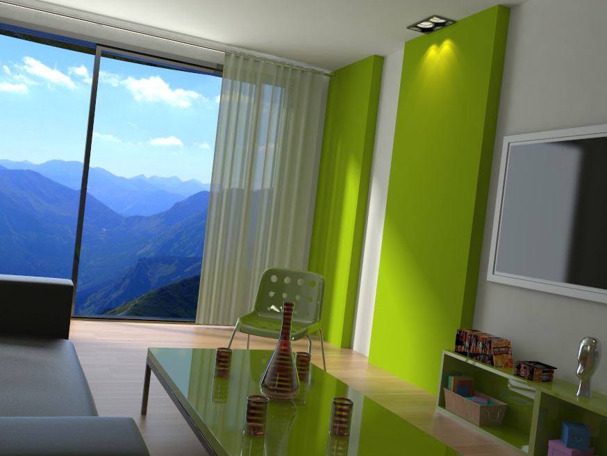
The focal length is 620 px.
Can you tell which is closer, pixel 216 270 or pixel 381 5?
pixel 381 5

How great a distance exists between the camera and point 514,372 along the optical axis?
3.42 meters

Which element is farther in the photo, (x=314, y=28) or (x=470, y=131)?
(x=314, y=28)

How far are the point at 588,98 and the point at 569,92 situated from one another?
15 cm

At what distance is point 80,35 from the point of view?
5.33 m

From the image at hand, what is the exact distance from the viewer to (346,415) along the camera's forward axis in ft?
7.04

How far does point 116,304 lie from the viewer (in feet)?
37.9

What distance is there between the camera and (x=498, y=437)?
3379 mm

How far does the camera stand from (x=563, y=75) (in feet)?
11.8

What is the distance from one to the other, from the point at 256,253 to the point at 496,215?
268 cm

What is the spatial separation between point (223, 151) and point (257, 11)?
1460 millimetres

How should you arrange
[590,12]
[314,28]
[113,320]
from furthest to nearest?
[113,320]
[314,28]
[590,12]

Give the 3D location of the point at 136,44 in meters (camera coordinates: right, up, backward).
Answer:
(-1.49, 1.64, -5.54)

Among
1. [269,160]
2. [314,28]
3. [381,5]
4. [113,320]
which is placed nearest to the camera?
[381,5]

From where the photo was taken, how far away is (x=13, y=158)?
1072 centimetres

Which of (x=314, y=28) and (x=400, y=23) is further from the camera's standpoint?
(x=314, y=28)

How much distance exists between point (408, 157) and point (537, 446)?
2396 mm

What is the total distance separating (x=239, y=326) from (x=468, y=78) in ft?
7.49

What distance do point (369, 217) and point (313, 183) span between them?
1028mm

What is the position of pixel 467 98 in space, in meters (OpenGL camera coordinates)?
(1.12, 0.89, -4.23)

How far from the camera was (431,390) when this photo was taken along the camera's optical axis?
4.25 metres

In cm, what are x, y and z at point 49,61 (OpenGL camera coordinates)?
(-447, 293, -1092)

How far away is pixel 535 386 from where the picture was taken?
317 centimetres
